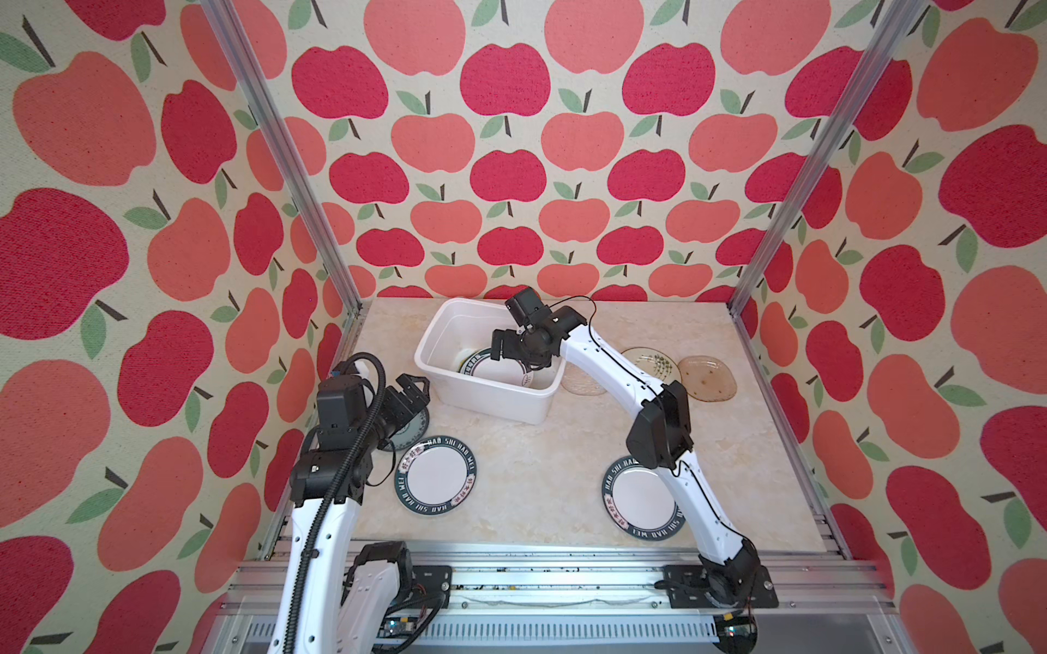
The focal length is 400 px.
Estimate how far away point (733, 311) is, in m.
1.259
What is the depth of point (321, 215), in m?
1.027
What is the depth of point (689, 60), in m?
0.802
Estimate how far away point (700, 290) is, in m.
1.236
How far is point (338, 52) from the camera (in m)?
0.776
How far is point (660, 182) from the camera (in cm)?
98.8
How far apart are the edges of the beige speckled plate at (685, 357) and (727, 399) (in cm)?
14.8
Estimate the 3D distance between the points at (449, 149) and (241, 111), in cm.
40.7
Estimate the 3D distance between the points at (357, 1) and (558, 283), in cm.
77.4
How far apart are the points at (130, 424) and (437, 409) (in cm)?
55.8
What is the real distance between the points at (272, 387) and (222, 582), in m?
0.373
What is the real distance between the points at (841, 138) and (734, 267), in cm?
39.4
